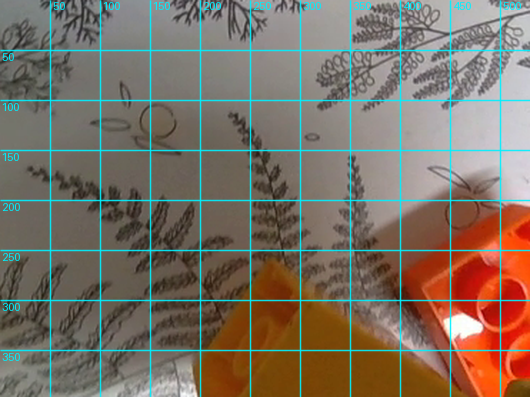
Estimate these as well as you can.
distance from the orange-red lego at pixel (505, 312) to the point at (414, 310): 2.0 centimeters
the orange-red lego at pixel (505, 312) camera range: 12.8 centimeters
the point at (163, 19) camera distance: 11.4 centimeters
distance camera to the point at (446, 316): 13.0 centimeters
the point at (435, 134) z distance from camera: 12.9 centimeters
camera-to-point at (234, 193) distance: 12.1 centimeters
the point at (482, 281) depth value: 12.5 centimeters
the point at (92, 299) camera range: 11.8 centimeters
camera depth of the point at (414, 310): 13.3 centimeters
